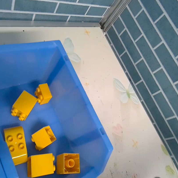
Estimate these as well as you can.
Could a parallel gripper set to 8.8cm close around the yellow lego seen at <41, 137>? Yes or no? Yes.
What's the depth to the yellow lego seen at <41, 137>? About 28.2cm.
